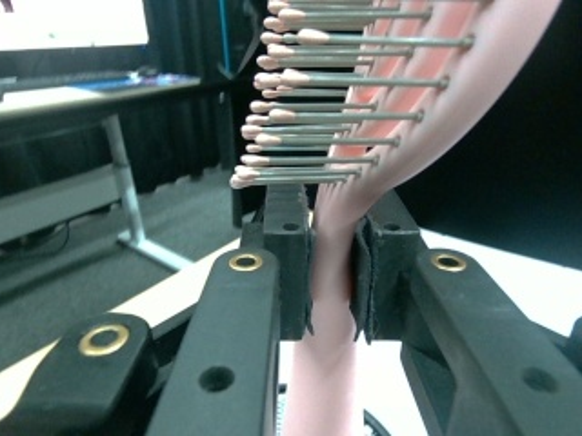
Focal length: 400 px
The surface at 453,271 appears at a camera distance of 0.07 metres.
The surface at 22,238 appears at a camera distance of 1.80 metres.
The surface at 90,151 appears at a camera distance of 1.67 metres.
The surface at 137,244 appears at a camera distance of 1.76 metres.
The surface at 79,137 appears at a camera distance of 1.61 metres.
